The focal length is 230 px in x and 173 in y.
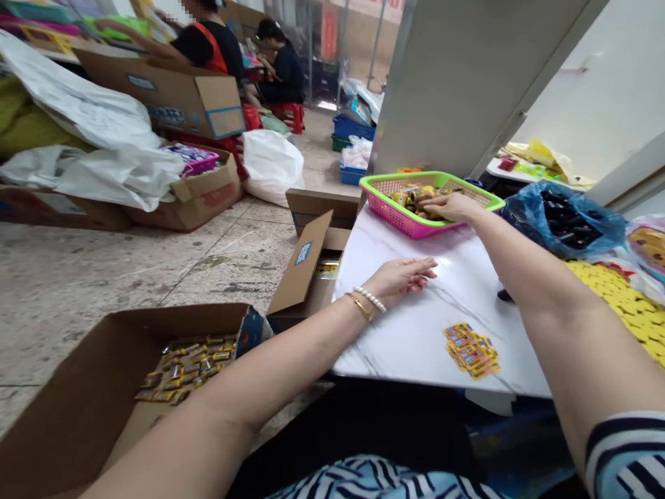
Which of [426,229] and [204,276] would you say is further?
[204,276]

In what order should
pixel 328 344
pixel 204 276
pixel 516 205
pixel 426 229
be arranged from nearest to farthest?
pixel 328 344 → pixel 426 229 → pixel 516 205 → pixel 204 276

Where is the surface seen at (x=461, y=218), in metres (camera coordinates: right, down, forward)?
(0.228, -0.073, 0.359)

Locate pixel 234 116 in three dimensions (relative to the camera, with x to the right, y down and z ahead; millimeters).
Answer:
(-547, -1031, 1498)

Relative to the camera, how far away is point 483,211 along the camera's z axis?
32.6 cm

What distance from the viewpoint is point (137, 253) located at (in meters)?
1.43

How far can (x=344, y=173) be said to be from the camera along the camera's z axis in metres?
1.86

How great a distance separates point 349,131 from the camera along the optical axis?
219.7 cm

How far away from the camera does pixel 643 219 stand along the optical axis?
39.8 centimetres

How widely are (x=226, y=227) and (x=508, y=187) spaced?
1632 mm

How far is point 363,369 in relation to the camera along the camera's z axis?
295 mm

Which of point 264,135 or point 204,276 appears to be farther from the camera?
point 264,135

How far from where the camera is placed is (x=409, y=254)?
1.527ft

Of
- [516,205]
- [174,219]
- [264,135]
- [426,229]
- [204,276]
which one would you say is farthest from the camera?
[264,135]

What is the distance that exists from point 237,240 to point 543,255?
143.8 centimetres

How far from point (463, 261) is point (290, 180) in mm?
1409

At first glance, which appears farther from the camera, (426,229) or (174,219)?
(174,219)

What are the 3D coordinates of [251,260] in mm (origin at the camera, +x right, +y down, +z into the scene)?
(-404, 74, 1333)

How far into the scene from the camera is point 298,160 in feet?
5.43

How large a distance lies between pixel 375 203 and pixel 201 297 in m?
1.05

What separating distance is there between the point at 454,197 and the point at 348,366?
398 millimetres

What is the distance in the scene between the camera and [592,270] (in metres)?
0.40

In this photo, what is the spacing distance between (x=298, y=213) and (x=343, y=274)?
0.81 meters
